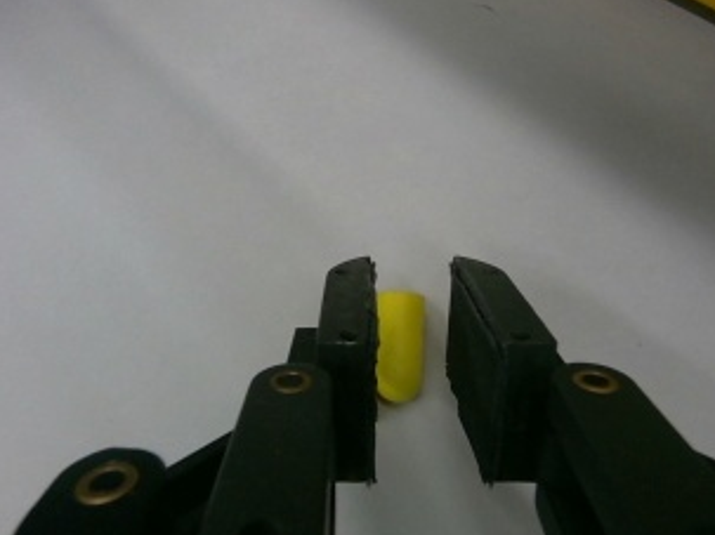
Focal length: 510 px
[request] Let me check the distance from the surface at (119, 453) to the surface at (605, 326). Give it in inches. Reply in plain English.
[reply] approx 4.1 inches
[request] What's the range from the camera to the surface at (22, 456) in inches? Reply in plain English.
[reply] I'd estimate 4.9 inches.
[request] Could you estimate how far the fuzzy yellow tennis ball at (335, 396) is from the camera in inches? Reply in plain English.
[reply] I can't see the fuzzy yellow tennis ball here.
